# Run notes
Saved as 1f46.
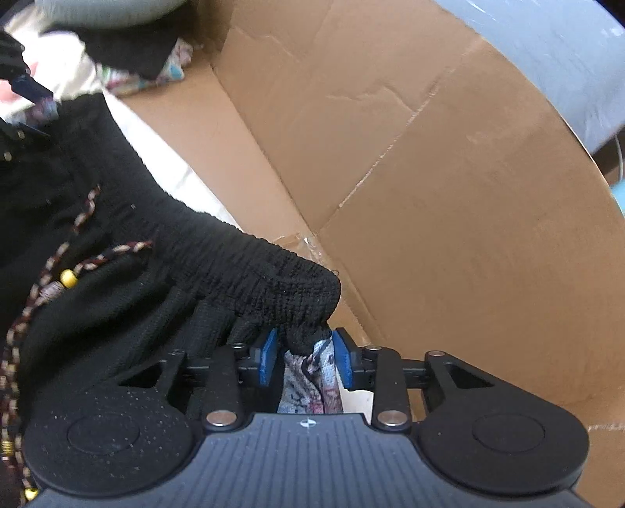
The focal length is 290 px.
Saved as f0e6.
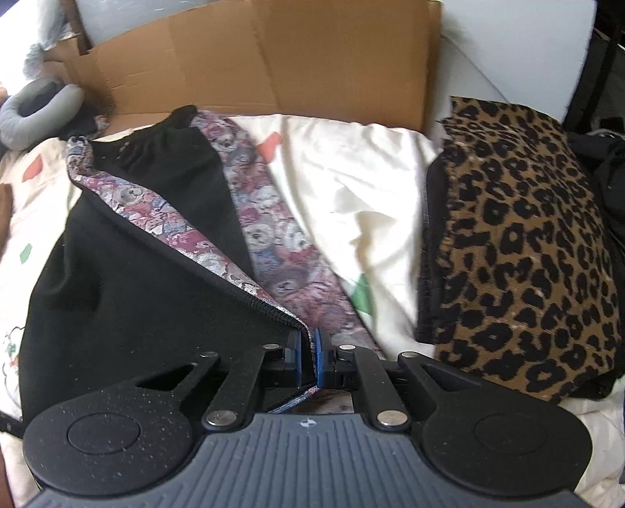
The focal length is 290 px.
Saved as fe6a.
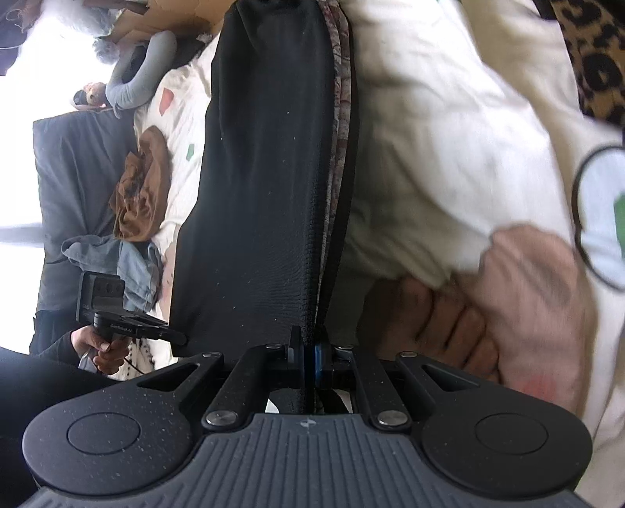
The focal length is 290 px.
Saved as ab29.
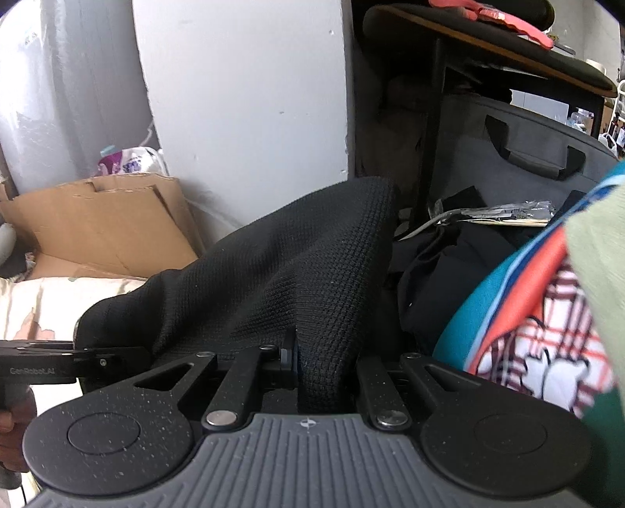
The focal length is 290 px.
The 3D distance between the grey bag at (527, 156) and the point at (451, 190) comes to 145 millimetres.
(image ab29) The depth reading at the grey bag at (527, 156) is 327 millimetres.
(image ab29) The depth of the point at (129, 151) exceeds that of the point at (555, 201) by 80 millimetres.
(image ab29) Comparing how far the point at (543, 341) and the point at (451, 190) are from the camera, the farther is the point at (451, 190).
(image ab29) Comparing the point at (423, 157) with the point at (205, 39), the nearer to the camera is the point at (205, 39).
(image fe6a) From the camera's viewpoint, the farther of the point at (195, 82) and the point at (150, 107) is the point at (150, 107).
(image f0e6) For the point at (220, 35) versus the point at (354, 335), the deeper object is the point at (220, 35).
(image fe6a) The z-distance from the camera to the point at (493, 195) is 138 millimetres.
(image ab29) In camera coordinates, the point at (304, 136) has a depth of 279 millimetres.
